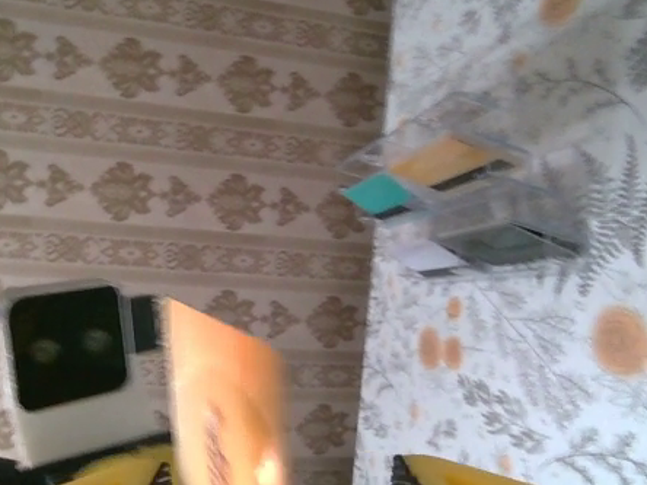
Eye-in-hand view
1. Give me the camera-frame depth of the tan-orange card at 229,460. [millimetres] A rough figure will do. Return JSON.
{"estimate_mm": 109}
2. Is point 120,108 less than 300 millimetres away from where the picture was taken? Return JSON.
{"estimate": false}
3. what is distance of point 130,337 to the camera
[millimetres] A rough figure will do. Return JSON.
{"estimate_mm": 207}
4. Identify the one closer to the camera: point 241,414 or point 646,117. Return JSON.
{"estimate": "point 241,414"}
